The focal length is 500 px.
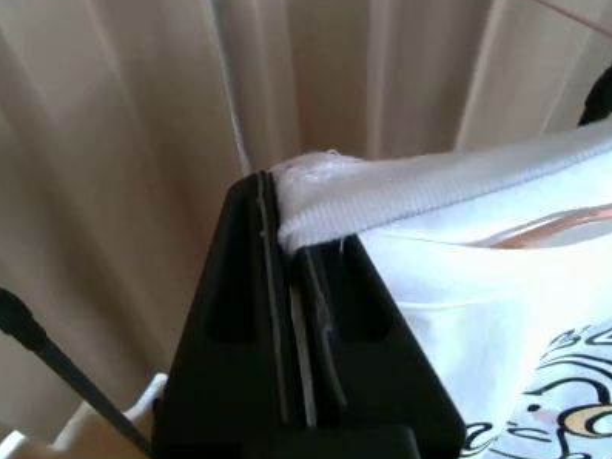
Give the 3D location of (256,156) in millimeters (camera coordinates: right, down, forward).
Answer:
(-76, -109, 736)

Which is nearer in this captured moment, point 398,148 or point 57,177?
point 57,177

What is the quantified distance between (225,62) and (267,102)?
82mm

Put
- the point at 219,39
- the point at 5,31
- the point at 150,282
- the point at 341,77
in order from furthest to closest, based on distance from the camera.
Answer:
the point at 150,282
the point at 341,77
the point at 219,39
the point at 5,31

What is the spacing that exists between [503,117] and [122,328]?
83.6 centimetres

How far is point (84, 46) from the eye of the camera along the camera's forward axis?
0.55 meters

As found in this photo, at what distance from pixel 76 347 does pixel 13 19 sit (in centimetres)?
65.1

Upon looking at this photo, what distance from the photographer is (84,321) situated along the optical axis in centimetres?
89.5

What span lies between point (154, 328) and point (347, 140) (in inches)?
20.65

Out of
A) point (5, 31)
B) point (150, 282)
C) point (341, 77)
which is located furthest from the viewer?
point (150, 282)

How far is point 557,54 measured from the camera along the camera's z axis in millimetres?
871

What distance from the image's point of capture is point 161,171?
2.582 feet

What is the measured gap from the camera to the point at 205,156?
0.74m

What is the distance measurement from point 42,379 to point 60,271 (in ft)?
1.09

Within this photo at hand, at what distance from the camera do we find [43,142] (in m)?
0.59

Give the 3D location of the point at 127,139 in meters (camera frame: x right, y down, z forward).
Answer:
(-0.258, -0.130, 0.690)

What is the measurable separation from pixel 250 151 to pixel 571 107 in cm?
61.7

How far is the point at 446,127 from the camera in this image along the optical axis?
89.0 cm

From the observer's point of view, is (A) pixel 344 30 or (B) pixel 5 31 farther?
(A) pixel 344 30

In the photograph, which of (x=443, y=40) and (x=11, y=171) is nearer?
(x=11, y=171)

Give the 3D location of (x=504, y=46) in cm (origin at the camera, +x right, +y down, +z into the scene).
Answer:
(30.8, -28.9, 82.3)

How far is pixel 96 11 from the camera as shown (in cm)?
54.1

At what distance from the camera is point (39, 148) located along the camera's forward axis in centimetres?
59.2
